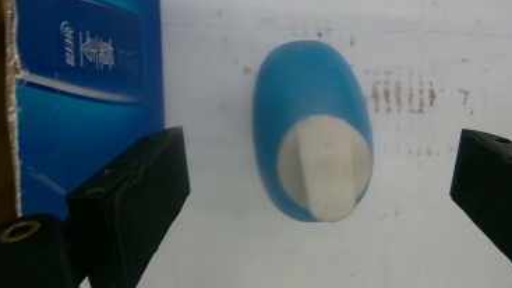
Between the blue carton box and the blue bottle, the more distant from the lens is the blue carton box.
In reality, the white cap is 3.2 centimetres wide.
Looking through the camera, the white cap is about 9.7 centimetres away.
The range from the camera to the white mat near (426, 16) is 28.8 centimetres.
